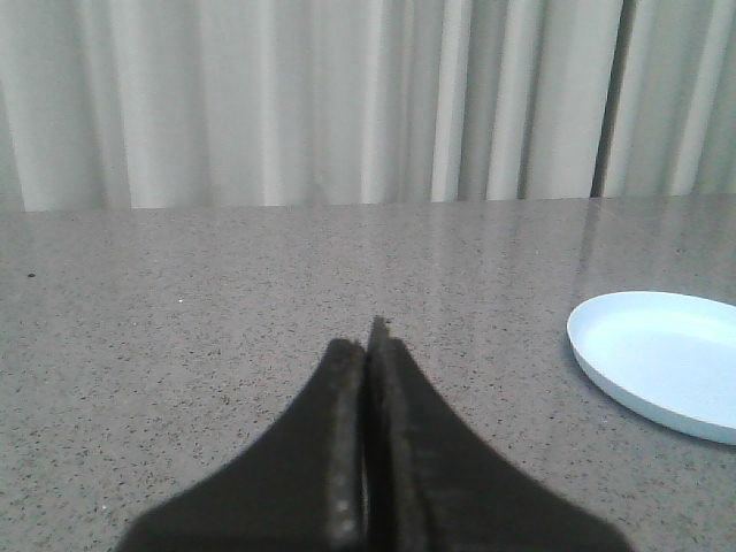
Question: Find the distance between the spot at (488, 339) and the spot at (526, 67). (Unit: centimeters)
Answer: 46.0 cm

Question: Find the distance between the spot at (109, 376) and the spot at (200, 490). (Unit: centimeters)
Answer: 38.4 cm

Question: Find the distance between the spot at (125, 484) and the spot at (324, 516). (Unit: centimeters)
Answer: 30.0 cm

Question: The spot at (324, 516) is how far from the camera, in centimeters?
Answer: Its depth is about 6.0 cm.

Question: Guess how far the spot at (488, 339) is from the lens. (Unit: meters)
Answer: About 0.457 m from the camera.

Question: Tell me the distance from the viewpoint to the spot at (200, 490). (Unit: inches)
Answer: It's about 2.6 in away.

